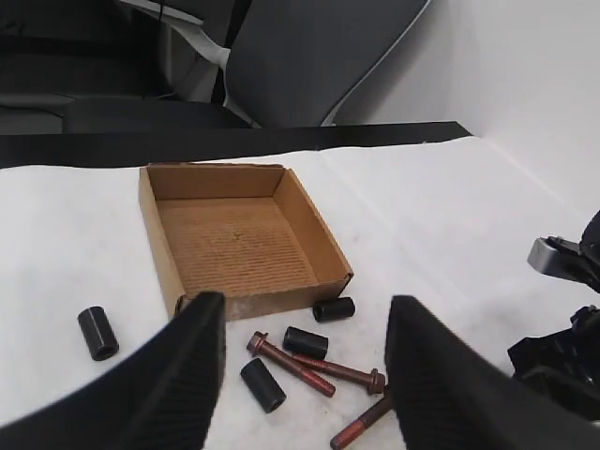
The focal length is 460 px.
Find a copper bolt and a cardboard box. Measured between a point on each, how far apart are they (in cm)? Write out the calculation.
Copper bolt: at (257, 346), depth ≈ 34.8 cm
Cardboard box: at (238, 230), depth ≈ 45.5 cm
Gap in the image plane ≈ 8.6 cm
Depth gap = 45.5 - 34.8 = 10.7 cm
Distance = sqrt(gap in the image plane^2 + depth gap^2) = sqrt(8.6^2 + 10.7^2) = 13.7 cm
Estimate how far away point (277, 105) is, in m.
1.06
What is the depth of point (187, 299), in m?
0.33
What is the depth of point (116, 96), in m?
1.81
